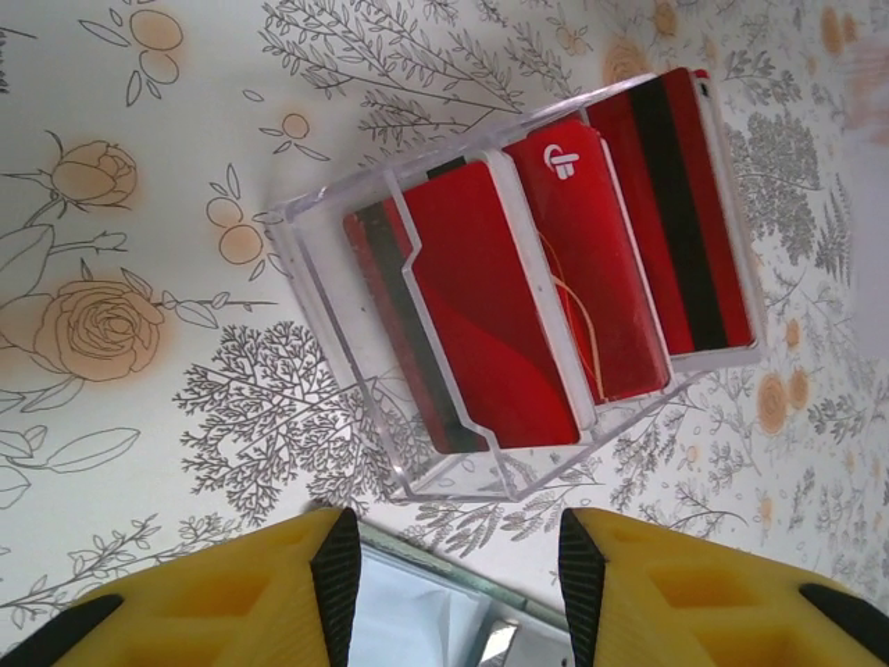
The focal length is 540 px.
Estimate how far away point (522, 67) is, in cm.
22.7
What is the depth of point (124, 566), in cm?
14.0
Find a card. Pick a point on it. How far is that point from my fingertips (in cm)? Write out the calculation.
Where the fingertips would meet: pixel (459, 532), depth: about 9.4 cm
Card: pixel (563, 163), depth: about 15.7 cm
Ahead = object depth - fingertip depth = 15.7 - 9.4 = 6.3 cm
Right of the fingertips: about 3.1 cm
Down from the fingertips: about -8.4 cm
Total distance = sqrt(ahead^2 + right^2 + down^2) = sqrt(6.3^2 + 3.1^2 + (-8.4)^2) = 10.9 cm
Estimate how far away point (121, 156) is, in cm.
14.2
